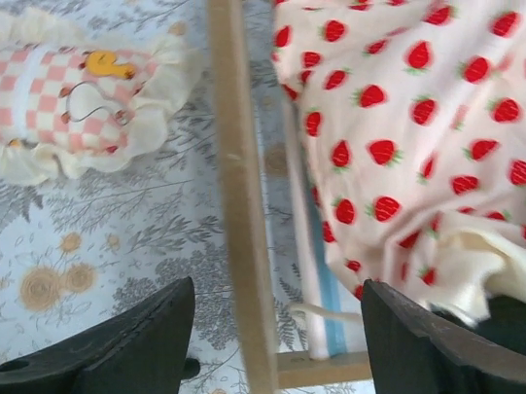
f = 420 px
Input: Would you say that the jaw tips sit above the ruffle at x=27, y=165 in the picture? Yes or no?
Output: No.
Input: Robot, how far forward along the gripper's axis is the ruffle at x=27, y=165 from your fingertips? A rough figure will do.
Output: Approximately 23 centimetres.
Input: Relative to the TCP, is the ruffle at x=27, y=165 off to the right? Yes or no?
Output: No
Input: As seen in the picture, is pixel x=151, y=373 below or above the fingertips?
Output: Below.
